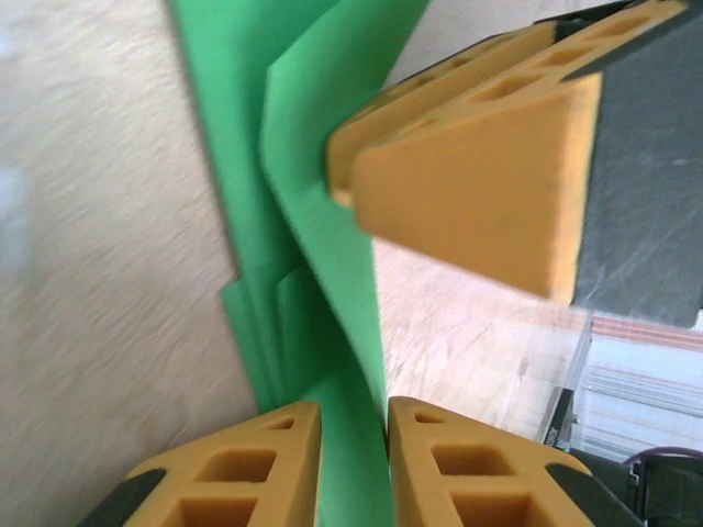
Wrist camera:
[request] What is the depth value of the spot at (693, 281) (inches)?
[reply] ~3.0 inches
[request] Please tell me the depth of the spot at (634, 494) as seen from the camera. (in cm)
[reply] ~34.7 centimeters
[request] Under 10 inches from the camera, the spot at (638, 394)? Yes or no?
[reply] No
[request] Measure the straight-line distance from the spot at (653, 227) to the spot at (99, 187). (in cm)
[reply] ~8.6 centimeters
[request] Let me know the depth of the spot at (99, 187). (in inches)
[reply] ~2.4 inches
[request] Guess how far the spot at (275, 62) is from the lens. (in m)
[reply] ~0.079 meters
